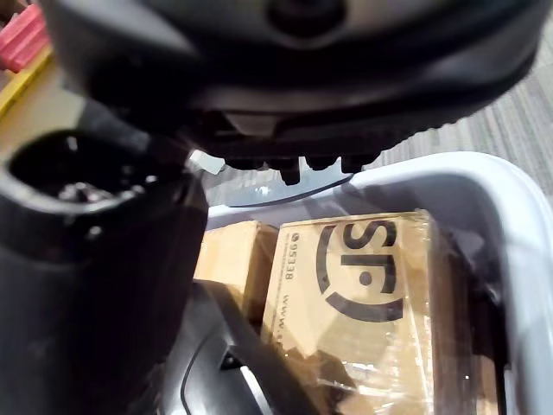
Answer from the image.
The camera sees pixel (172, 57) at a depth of 4.4 cm.
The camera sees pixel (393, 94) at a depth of 5.1 cm.
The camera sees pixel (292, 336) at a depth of 18.3 cm.
